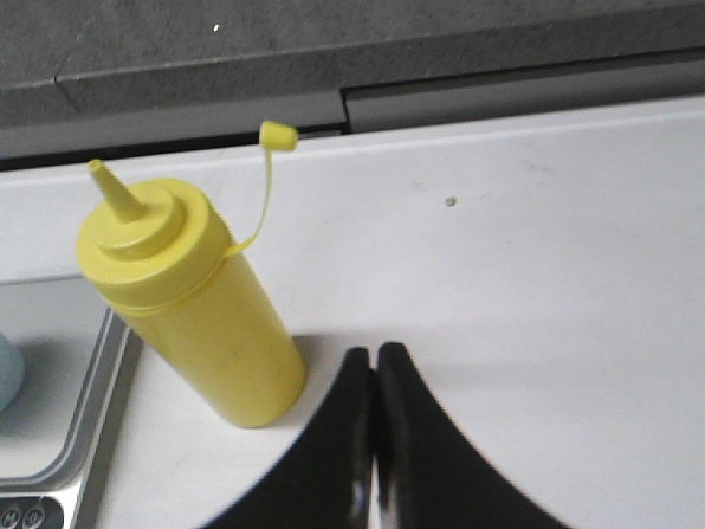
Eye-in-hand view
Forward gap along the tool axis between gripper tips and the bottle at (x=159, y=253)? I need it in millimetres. Approx. 122 millimetres.
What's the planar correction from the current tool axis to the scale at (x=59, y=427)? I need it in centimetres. Left 18.6 centimetres / down 15.4 centimetres.
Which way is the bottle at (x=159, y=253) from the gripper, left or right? Left.
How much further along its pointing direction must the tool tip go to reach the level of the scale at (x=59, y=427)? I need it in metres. Approx. 0.179 metres.
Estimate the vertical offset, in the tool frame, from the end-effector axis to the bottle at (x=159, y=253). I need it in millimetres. Down 22 millimetres.
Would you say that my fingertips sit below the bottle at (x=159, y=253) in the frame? Yes.
